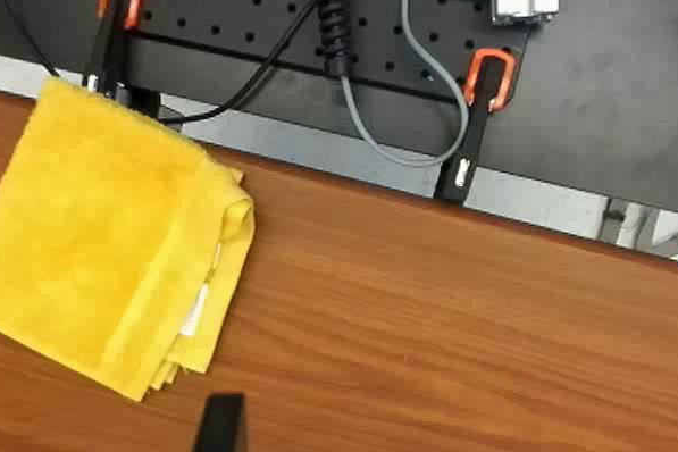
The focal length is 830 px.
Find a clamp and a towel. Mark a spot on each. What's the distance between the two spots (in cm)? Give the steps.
Clamp: at (495, 66), depth ≈ 56.3 cm
Towel: at (111, 242), depth ≈ 55.0 cm
Gap in the image plane ≈ 28.3 cm
Depth gap = 56.3 - 55.0 = 1.3 cm
Total distance = √(gap in the image plane² + depth gap²) = √(28.3² + 1.3²) = 28.3 cm
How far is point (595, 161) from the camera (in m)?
0.584
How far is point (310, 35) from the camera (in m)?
0.583
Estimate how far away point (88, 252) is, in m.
0.553
